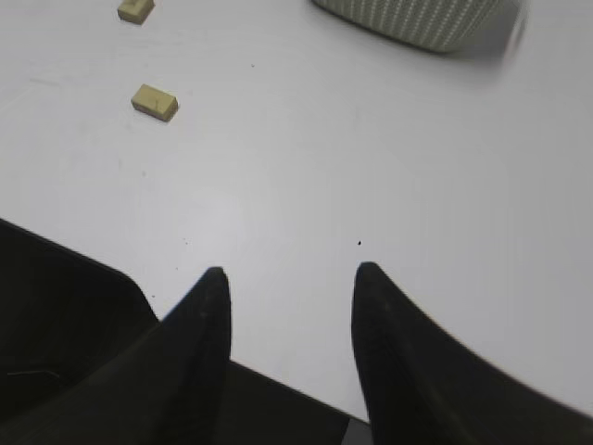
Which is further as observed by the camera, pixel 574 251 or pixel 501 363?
pixel 574 251

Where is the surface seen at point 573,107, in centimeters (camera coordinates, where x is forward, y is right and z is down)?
(43.1, 25.8, -9.2)

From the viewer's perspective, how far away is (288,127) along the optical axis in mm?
399

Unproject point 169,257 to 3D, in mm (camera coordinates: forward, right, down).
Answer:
(342, -97, 39)

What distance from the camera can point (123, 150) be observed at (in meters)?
0.378

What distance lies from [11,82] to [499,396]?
454mm

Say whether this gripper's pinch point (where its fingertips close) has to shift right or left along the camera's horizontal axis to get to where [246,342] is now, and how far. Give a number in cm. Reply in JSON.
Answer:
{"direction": "left", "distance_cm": 3.5}

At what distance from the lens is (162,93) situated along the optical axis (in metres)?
0.391

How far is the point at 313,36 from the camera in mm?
447

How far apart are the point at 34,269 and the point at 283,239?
0.913 m

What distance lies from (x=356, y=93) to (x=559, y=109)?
191 mm

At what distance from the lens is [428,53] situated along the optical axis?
44.8 cm

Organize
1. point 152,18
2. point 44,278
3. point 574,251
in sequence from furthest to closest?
point 44,278
point 152,18
point 574,251

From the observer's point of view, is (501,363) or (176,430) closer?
(176,430)

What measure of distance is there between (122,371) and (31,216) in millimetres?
326

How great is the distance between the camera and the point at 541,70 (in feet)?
1.470

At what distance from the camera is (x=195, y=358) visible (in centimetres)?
8.2

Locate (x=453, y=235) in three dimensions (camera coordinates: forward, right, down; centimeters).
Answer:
(36.4, 12.4, 2.5)

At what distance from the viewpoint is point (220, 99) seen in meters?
0.407

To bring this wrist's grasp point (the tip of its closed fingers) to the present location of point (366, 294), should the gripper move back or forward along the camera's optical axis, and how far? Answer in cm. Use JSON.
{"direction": "back", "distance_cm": 1.9}

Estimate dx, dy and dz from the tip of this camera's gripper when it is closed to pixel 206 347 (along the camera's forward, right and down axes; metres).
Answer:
(-0.030, -0.017, 0.003)

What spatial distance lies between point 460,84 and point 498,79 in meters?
0.039

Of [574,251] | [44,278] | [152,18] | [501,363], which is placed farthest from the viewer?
[44,278]

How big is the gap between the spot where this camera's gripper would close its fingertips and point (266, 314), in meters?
0.215

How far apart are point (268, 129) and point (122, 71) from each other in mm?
143

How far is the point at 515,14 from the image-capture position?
48.0cm

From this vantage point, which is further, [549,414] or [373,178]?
[373,178]
